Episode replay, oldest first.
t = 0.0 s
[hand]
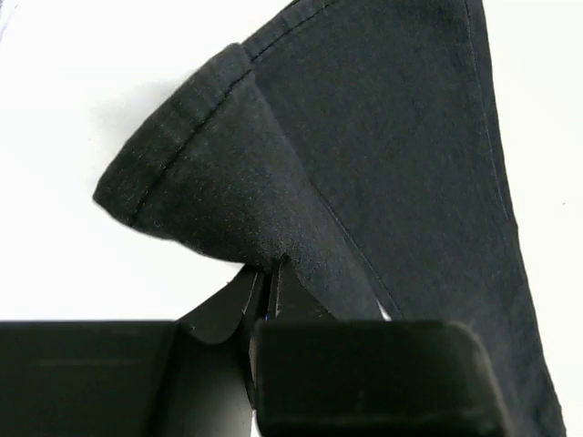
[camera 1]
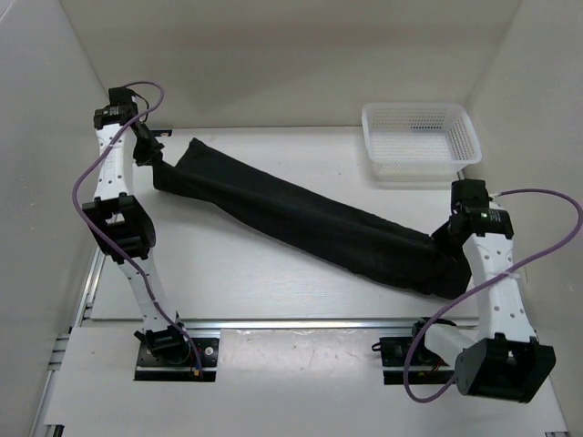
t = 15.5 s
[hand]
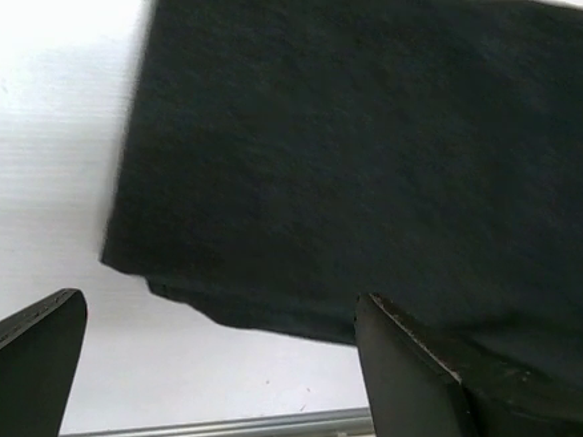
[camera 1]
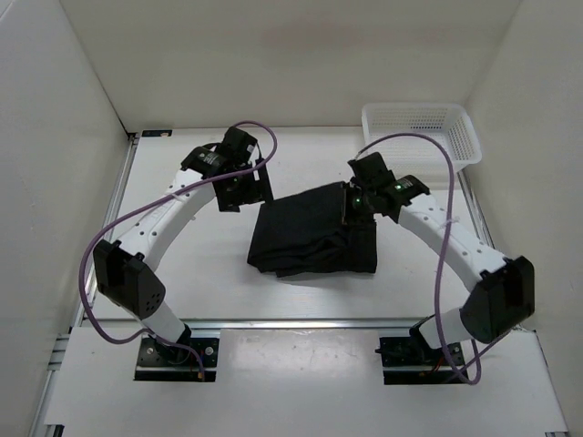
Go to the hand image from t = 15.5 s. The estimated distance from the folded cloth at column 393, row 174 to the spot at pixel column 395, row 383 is twenty-four centimetres.
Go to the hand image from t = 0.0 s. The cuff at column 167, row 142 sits fourteen centimetres from the camera.
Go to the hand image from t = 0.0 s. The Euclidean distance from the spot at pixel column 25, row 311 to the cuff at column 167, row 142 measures twenty-nine centimetres.
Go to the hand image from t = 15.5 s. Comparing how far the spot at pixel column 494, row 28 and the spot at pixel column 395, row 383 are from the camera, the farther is the spot at pixel column 494, row 28.
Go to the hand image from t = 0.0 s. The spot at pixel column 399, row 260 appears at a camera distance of thirty-five centimetres.
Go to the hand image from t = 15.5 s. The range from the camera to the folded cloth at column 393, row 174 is thirty-four centimetres.
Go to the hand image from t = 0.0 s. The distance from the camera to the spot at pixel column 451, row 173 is thirty-four centimetres.
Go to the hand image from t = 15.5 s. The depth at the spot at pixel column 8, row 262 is thirty-one centimetres.
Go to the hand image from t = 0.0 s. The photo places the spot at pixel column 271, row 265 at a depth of thirteen centimetres.
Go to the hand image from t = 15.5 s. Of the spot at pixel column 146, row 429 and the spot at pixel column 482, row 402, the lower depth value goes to the spot at pixel column 482, row 402.
